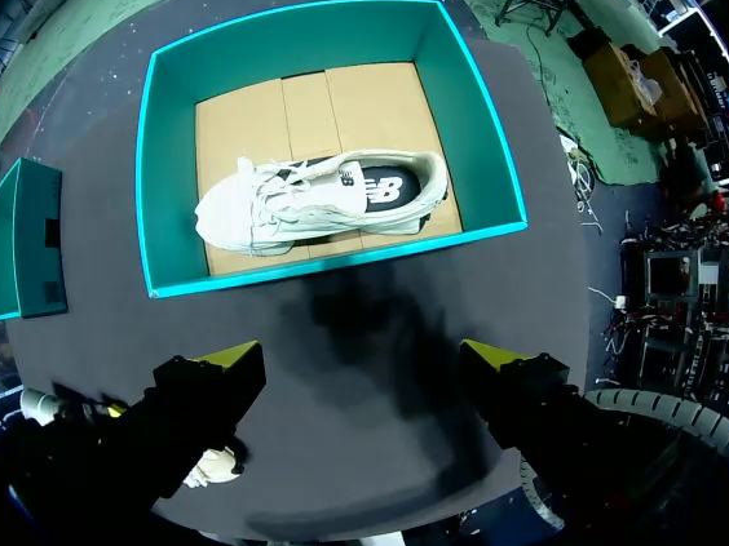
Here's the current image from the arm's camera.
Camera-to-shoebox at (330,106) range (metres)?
Approx. 0.331m.
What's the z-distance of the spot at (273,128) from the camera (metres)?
Approx. 0.326m.
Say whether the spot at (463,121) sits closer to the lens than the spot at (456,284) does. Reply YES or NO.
YES.
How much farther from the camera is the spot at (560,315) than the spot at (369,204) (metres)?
Approx. 0.098m.
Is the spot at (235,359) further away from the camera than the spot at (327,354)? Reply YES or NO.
NO.
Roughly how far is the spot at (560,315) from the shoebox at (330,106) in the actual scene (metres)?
Approx. 0.516m.
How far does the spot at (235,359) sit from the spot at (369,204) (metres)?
Approx. 0.246m.
